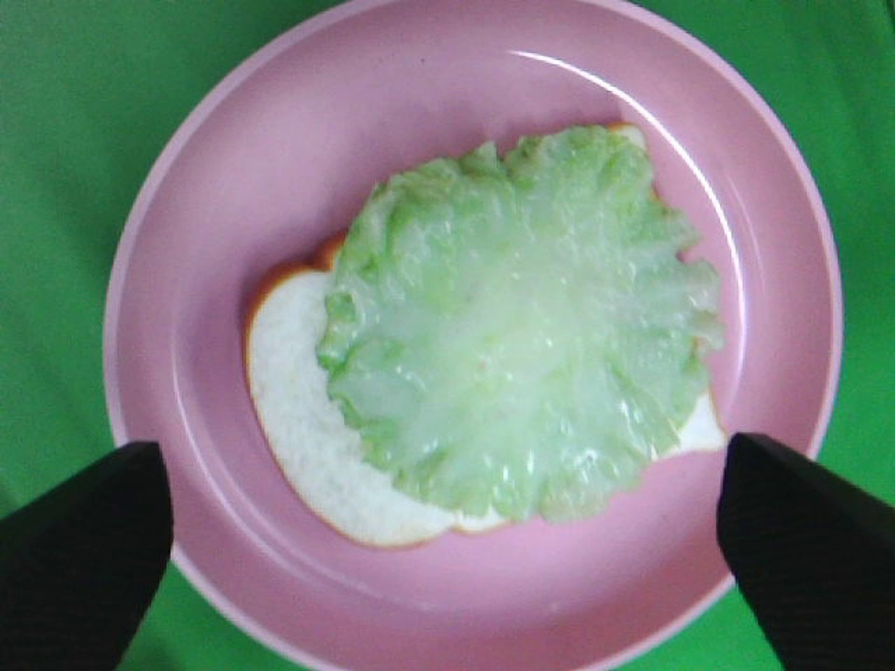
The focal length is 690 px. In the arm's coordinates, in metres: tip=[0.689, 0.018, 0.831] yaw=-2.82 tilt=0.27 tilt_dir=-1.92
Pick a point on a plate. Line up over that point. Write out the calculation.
Plate: pixel (210, 210)
Spot straight below the gripper: (394, 378)
Offset right in the image: about -0.049 m
Offset up in the image: about 0.045 m
Image right, in the arm's axes = (cos(yaw), sin(yaw)) = (cos(-2.82), sin(-2.82)) = (-0.949, -0.316)
Image up, in the arm's axes = (-sin(yaw), cos(yaw)) = (0.316, -0.949)
Move = offset right * image right + offset up * image up = -0.049 * (-0.949, -0.316) + 0.045 * (0.316, -0.949) = (0.061, -0.027) m
Goal = tip + move = (0.689, 0.018) + (0.061, -0.027) = (0.750, -0.009) m
Distance to move = sqrt(0.061^2 + (-0.027)^2) = 0.067 m
Lined up to begin with (within 0.02 m)? 0.067 >= 0.02, so no
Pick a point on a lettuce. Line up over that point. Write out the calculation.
Lettuce: pixel (518, 322)
Spot straight below the gripper: (394, 378)
Offset right in the image: about 0.035 m
Offset up in the image: about 0.016 m
Image right, in the arm's axes = (cos(yaw), sin(yaw)) = (cos(-2.82), sin(-2.82)) = (-0.949, -0.316)
Image up, in the arm's axes = (-sin(yaw), cos(yaw)) = (0.316, -0.949)
Move = offset right * image right + offset up * image up = 0.035 * (-0.949, -0.316) + 0.016 * (0.316, -0.949) = (-0.028, -0.026) m
Goal = tip + move = (0.689, 0.018) + (-0.028, -0.026) = (0.661, -0.008) m
Distance to move = sqrt((-0.028)^2 + (-0.026)^2) = 0.038 m
Lined up to begin with (within 0.02 m)? 0.038 >= 0.02, so no
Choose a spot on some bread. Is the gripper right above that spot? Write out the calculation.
Bread: pixel (308, 425)
Spot straight below the gripper: (394, 378)
Offset right in the image: about -0.024 m
Offset up in the image: about -0.014 m
Image right, in the arm's axes = (cos(yaw), sin(yaw)) = (cos(-2.82), sin(-2.82)) = (-0.949, -0.316)
Image up, in the arm's axes = (-sin(yaw), cos(yaw)) = (0.316, -0.949)
Move = offset right * image right + offset up * image up = -0.024 * (-0.949, -0.316) + (-0.014) * (0.316, -0.949) = (0.018, 0.021) m
Goal = tip + move = (0.689, 0.018) + (0.018, 0.021) = (0.707, 0.039) m
Distance to move = sqrt(0.018^2 + 0.021^2) = 0.028 m
Lined up (within 0.02 m)? 0.028 >= 0.02, so no
